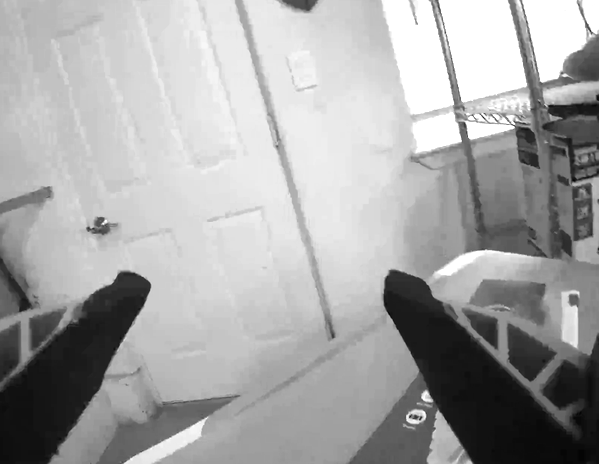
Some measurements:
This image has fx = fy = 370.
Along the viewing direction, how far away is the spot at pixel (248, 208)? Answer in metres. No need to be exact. Somewhere near 1.3 meters.
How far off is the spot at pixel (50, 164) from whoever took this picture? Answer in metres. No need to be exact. Maybe 1.2 meters.
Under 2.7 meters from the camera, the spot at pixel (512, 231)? Yes.
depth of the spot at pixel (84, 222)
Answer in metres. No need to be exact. It's roughly 1.3 meters from the lens.
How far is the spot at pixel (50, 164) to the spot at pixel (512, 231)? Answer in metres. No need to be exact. Best guess: 1.6 meters.
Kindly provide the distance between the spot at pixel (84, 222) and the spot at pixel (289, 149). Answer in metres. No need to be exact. Around 0.9 meters.
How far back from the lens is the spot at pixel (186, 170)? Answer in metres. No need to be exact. 1.2 meters from the camera.
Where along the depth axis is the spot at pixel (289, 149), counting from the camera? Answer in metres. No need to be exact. That's 1.2 meters.
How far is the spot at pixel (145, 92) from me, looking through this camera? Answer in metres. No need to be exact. It's 1.2 meters away.
